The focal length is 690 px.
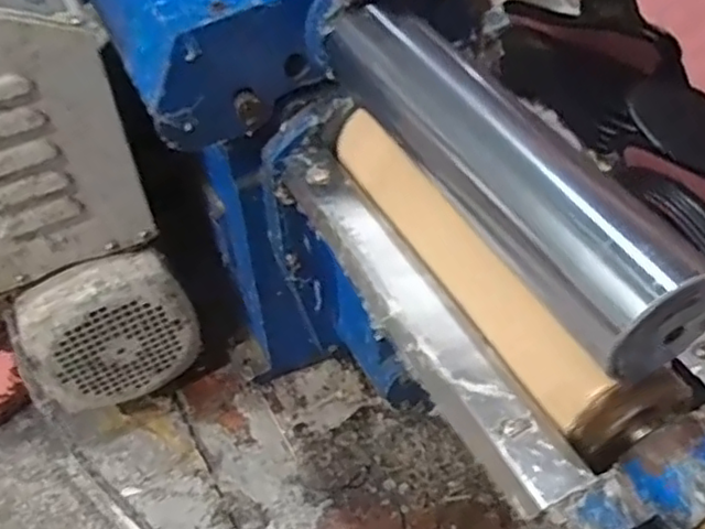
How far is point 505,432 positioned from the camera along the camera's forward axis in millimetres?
302

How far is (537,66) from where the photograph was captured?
880 millimetres

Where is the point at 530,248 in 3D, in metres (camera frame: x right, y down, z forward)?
(0.074, -0.005, 0.295)

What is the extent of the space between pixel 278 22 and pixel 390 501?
35.2 centimetres

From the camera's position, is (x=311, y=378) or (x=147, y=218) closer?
(x=147, y=218)

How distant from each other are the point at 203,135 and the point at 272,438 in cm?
27.0

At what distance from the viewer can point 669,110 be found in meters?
0.714

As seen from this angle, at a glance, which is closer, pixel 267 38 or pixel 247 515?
pixel 267 38

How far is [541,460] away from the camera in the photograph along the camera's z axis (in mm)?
292

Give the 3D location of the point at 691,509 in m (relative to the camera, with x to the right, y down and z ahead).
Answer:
(0.130, 0.095, 0.260)

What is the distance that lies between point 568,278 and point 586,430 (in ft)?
0.229

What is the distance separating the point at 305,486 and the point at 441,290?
26.0cm

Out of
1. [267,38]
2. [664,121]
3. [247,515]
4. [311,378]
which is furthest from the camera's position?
[664,121]

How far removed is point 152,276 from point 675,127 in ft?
1.666

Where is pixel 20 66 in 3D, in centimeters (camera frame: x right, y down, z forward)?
(-19.4, -11.2, 42.0)

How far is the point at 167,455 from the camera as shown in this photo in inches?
23.07

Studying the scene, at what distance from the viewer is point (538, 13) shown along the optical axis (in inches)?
36.84

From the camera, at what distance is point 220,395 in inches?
24.12

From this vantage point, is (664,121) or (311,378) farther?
(664,121)

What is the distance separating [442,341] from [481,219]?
0.207 ft

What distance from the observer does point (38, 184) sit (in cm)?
47.0

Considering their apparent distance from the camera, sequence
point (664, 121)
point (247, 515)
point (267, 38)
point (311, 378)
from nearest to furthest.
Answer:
point (267, 38), point (247, 515), point (311, 378), point (664, 121)

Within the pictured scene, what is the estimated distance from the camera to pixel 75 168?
1.557 ft
